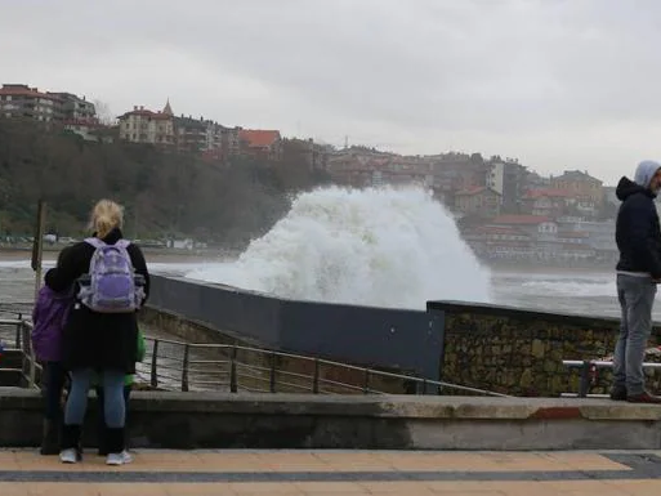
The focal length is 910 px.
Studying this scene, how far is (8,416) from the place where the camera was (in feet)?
18.7

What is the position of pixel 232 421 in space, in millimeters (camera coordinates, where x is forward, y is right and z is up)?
(5957, -638, -1133)

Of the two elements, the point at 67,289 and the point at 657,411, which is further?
the point at 657,411

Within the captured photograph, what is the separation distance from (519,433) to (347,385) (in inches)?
224

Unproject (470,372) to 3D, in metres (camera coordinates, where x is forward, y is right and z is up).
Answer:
(12.52, 1.92, -1.71)

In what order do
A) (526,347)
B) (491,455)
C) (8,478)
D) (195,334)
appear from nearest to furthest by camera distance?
(8,478)
(491,455)
(526,347)
(195,334)

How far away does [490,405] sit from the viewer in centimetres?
630

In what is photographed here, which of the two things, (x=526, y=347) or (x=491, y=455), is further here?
(x=526, y=347)

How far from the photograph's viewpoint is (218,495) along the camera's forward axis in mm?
4883

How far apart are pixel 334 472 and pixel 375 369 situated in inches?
296

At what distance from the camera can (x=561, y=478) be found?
18.6ft

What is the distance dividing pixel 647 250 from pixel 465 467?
2.06m

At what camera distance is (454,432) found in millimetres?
6296

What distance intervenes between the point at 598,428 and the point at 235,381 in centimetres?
586

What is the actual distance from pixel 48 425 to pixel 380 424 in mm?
2144

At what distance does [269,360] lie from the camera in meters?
13.7

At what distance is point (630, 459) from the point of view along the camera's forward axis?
6.27 meters

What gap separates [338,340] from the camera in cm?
1365

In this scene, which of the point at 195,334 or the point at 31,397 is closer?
the point at 31,397

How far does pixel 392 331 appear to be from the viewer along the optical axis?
43.1 ft

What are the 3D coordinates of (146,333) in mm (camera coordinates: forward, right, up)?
(18096, -3646, -1683)

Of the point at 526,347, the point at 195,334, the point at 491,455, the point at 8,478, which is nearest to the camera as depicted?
the point at 8,478

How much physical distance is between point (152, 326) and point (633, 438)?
46.0 ft
